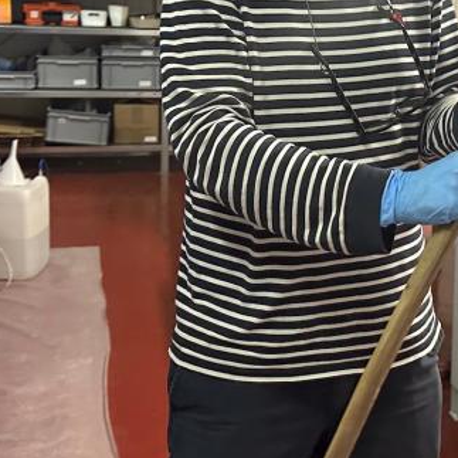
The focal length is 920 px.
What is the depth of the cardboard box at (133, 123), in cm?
561.7
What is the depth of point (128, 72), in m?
5.559
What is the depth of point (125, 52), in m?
5.555
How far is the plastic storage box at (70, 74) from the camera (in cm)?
546.9
